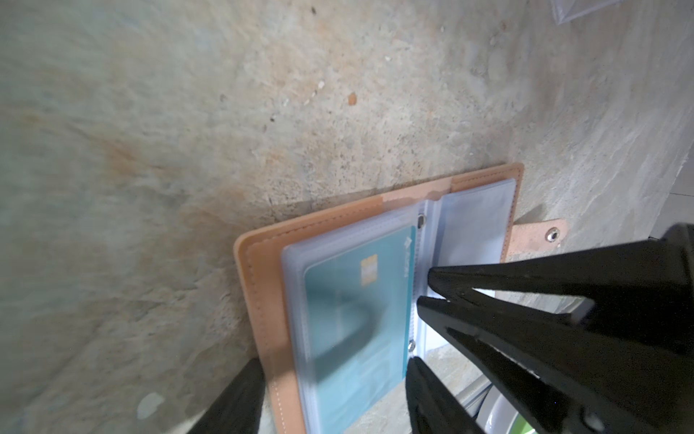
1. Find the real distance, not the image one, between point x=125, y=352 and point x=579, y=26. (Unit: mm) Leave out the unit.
255
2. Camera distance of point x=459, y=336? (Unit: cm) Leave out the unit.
11.5
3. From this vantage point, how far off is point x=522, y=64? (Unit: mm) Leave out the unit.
124
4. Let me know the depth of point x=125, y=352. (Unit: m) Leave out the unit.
0.073
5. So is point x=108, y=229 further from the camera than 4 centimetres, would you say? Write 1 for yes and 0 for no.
1
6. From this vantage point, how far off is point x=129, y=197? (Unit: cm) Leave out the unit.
6.3
